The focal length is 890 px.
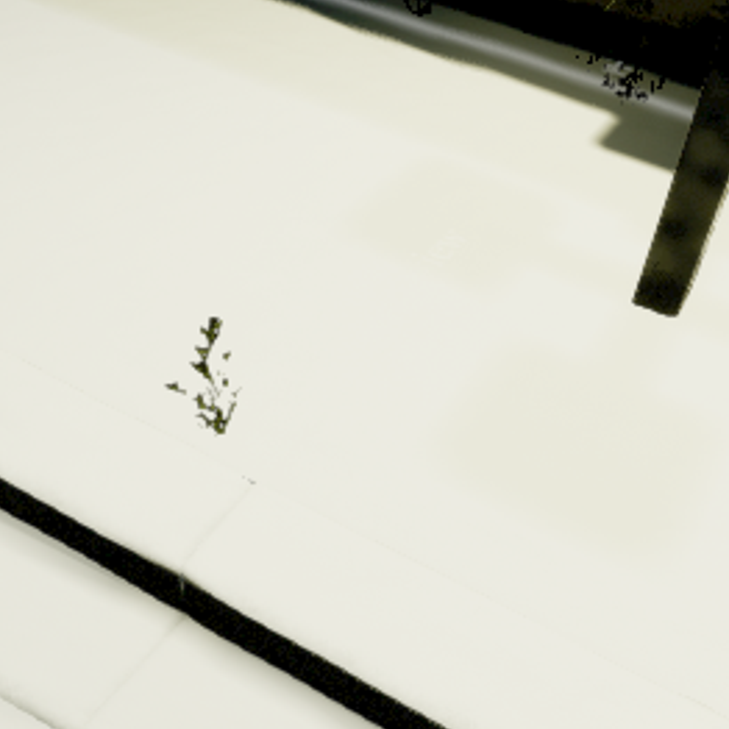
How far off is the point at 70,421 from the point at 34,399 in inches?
5.9

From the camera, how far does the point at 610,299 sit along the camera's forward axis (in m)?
3.35

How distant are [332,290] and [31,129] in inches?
64.4

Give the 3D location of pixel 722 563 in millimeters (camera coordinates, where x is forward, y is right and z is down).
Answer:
(2452, 1029, 569)

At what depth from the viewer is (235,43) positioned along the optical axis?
4.76m

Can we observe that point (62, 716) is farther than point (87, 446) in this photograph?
No

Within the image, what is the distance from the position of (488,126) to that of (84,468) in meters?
2.64

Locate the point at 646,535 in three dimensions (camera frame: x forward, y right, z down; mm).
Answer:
(2532, 834, 501)

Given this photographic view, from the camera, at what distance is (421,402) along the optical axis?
2894 millimetres

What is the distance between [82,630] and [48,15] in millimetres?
3584

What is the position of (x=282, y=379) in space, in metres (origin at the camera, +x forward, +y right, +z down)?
(2.92, -0.25, 0.05)

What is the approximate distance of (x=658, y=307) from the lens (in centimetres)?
329

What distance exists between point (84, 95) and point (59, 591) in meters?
2.53

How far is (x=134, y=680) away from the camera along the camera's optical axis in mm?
2364

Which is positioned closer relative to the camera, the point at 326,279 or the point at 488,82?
the point at 326,279

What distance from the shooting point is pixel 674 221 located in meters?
3.06

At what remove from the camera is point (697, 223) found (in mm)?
3016

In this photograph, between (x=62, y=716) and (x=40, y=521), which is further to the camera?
(x=40, y=521)

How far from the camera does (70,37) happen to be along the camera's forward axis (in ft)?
15.3

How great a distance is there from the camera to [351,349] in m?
3.06

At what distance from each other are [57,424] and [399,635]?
119 centimetres

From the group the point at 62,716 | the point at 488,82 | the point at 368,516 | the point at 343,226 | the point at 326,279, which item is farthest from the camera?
the point at 488,82

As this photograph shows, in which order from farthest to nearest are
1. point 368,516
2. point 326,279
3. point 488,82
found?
point 488,82
point 326,279
point 368,516
